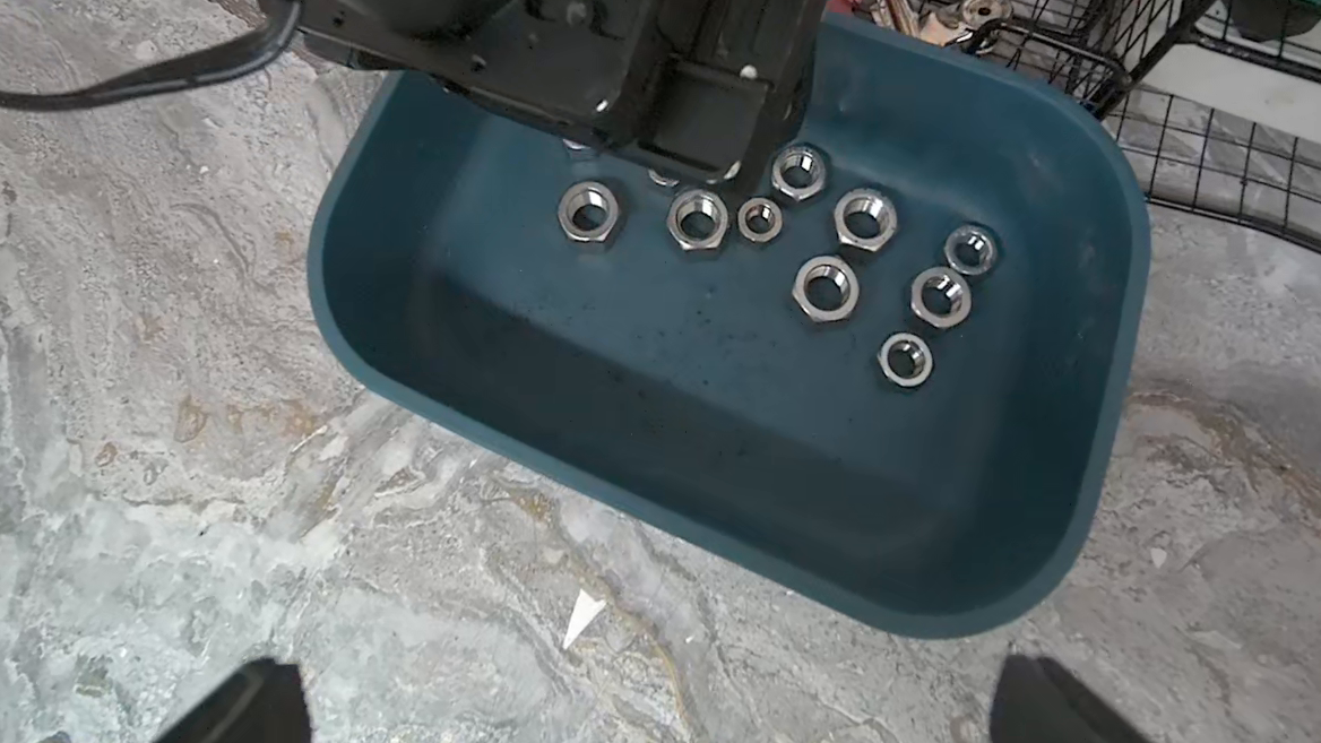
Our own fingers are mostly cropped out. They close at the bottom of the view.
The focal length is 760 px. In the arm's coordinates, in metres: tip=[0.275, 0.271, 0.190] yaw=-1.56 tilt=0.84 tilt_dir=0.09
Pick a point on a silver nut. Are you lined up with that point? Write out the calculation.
Silver nut: pixel (823, 291)
Where the gripper would land, going straight down: (704, 624)
Gap right in the picture: about 0.048 m
Gap up in the picture: about 0.111 m
Picture right, in the arm's axes = (cos(yaw), sin(yaw)) = (cos(-1.56), sin(-1.56)) = (0.011, -1.000)
Picture up, in the arm's axes = (-sin(yaw), cos(yaw)) = (1.000, 0.011)
Move = gap right * picture right + gap up * picture up = 0.048 * (0.011, -1.000) + 0.111 * (1.000, 0.011) = (0.112, -0.047) m
Goal = tip + move = (0.275, 0.271) + (0.112, -0.047) = (0.387, 0.224) m
Distance to move = sqrt(0.112^2 + (-0.047)^2) = 0.121 m
Lined up (within 0.02 m)? 0.121 >= 0.02, so no
